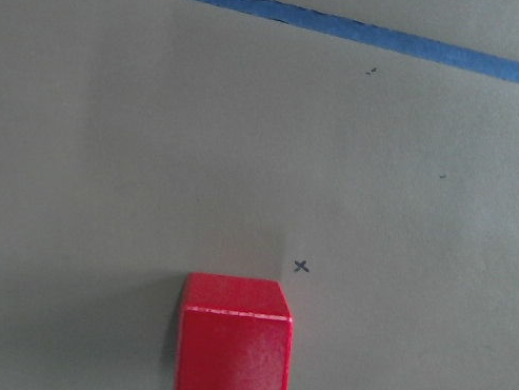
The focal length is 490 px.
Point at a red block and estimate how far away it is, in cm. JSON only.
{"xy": [235, 338], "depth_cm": 20.8}
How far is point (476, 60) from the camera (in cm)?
24.6
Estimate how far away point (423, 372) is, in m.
0.256
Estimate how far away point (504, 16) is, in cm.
24.5
